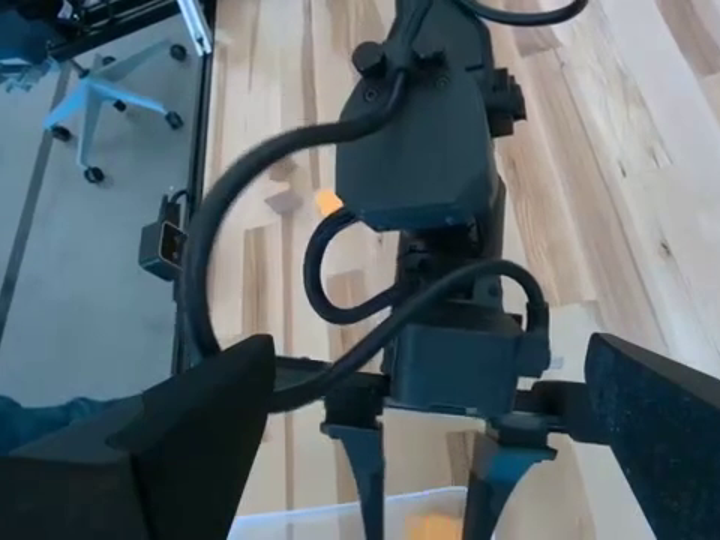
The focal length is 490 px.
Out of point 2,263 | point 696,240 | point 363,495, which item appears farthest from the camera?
point 2,263

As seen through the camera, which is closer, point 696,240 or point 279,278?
point 696,240

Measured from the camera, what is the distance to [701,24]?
0.422 meters

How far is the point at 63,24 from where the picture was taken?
2.419ft

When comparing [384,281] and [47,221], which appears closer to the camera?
[384,281]

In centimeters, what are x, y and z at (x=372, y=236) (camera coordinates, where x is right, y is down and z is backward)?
(1.3, -3.1, -45.2)

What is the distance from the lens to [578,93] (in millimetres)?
438

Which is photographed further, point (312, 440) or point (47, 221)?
point (47, 221)

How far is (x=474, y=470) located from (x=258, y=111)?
47.8 centimetres

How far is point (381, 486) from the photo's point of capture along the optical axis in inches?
9.12

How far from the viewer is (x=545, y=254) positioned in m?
0.387

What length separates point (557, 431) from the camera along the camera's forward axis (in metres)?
0.219

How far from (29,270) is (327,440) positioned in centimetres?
200.5

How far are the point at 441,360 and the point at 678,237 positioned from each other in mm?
282

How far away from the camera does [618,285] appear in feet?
1.174

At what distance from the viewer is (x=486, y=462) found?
0.227 metres

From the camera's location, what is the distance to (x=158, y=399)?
74 millimetres

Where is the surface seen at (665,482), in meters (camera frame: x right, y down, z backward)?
(0.051, 0.036, -0.077)

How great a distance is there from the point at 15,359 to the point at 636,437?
214.0cm

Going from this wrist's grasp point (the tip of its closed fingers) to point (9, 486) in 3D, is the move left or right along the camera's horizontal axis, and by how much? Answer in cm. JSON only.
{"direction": "left", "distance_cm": 4.7}

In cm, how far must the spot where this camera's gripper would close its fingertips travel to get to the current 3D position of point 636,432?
4.2

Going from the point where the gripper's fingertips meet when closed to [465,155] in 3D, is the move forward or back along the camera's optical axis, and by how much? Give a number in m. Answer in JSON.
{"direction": "forward", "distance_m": 0.062}

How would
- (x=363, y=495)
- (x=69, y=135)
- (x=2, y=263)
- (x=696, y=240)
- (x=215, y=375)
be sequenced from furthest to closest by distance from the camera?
(x=69, y=135)
(x=2, y=263)
(x=696, y=240)
(x=363, y=495)
(x=215, y=375)

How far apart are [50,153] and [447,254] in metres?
2.502

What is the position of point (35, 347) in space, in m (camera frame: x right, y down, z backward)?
(-1.149, 0.274, -1.768)

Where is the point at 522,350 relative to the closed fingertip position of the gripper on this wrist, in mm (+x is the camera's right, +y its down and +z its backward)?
(44, 10, -68)

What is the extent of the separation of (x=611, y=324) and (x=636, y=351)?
0.961 feet
